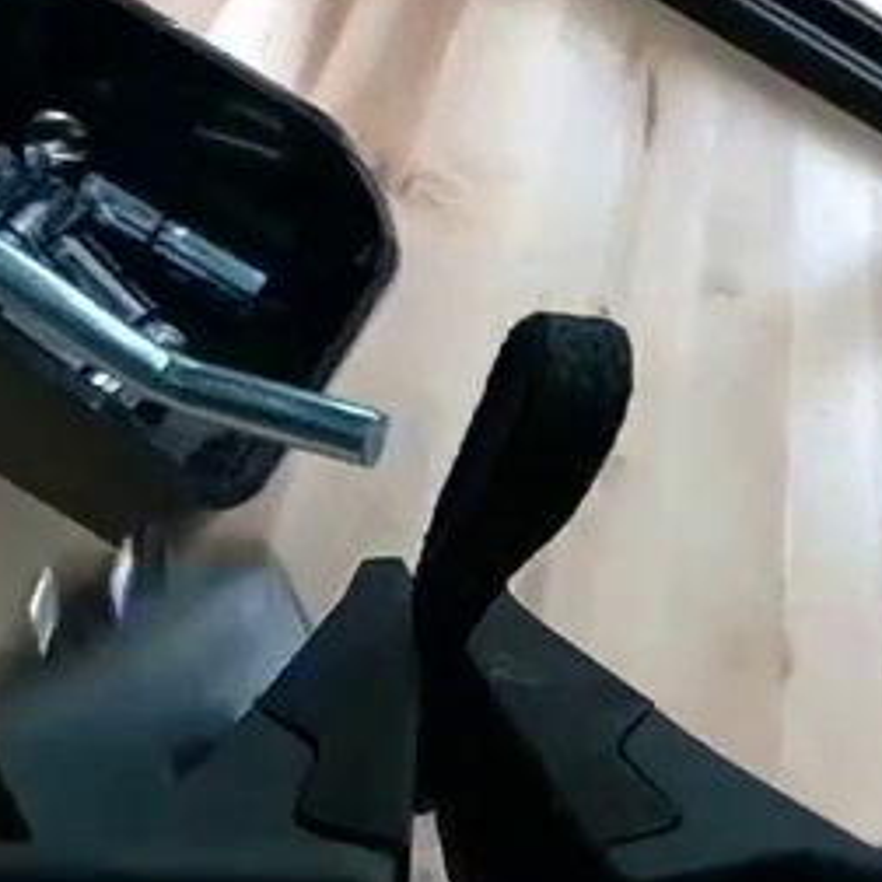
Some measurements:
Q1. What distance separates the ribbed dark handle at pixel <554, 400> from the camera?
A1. 79 millimetres

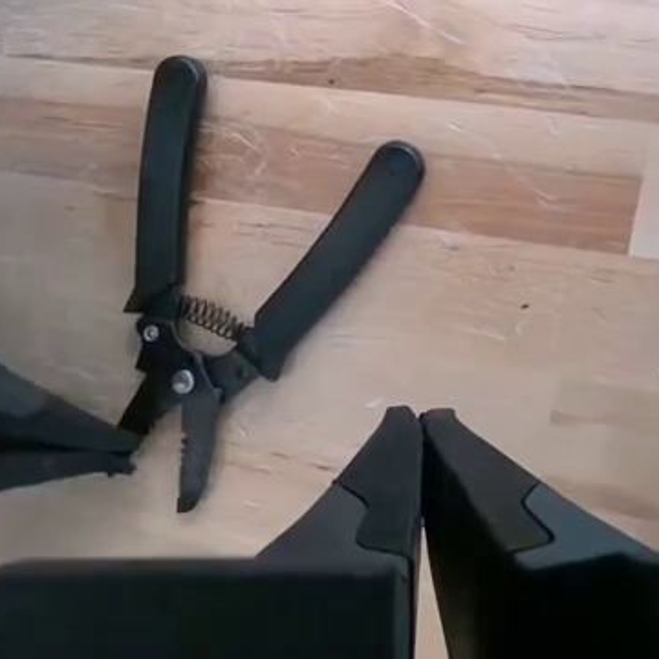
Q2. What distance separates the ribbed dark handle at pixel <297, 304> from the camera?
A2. 212 millimetres

